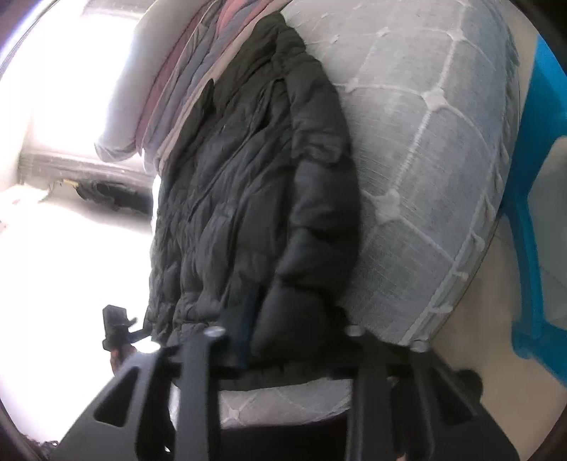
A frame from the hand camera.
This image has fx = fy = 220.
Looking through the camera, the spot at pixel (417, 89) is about 10.3 cm away.
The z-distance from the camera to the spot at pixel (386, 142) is 12.3 cm.
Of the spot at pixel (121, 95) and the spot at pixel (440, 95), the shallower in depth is the spot at pixel (440, 95).
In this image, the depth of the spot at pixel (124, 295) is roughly 149.0 cm.
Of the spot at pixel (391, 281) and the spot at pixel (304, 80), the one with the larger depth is the spot at pixel (304, 80).
